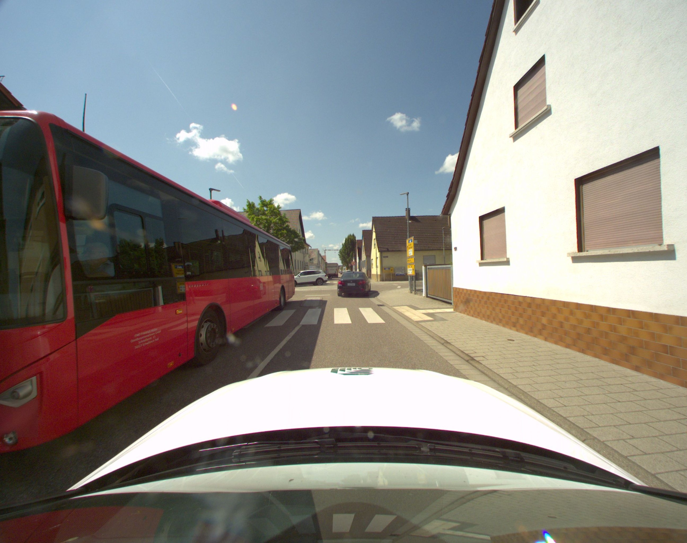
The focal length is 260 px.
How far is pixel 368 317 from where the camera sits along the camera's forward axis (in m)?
8.26

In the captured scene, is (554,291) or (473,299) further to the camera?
(473,299)

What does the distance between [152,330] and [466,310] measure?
780 cm

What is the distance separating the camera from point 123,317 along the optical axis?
2.65m

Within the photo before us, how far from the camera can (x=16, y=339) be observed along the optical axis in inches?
75.4

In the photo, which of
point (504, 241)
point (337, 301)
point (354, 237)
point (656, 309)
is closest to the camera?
point (656, 309)

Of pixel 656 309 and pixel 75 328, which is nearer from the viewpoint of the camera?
pixel 75 328

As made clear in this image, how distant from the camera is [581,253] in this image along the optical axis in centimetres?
408

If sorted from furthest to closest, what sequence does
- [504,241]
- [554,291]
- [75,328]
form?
[504,241]
[554,291]
[75,328]

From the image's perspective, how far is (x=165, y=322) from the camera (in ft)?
10.7

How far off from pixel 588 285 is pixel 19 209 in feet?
22.6

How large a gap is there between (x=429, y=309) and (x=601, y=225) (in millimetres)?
5955

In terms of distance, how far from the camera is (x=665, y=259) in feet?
10.2

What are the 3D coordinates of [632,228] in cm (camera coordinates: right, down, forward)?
(388, -56, 351)

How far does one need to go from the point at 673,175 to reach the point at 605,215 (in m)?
0.87

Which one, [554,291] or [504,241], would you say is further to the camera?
[504,241]

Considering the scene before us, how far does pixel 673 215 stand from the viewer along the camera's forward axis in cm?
305

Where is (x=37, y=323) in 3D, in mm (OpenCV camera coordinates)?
(-2399, 411, 1984)

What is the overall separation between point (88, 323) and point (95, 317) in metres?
0.12

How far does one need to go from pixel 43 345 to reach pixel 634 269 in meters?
6.39

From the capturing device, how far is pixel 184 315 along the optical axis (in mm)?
3693

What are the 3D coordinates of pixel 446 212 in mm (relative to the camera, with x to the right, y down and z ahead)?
(3446, -1992, 9004)

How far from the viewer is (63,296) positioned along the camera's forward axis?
2178 mm
